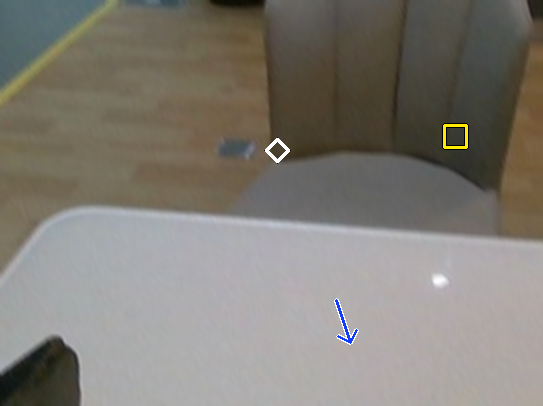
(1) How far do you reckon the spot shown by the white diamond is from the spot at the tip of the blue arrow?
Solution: 73.8 centimeters
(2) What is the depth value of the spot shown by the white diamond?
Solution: 135.8 centimeters
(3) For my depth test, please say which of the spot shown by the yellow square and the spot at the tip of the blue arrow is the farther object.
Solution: the spot shown by the yellow square
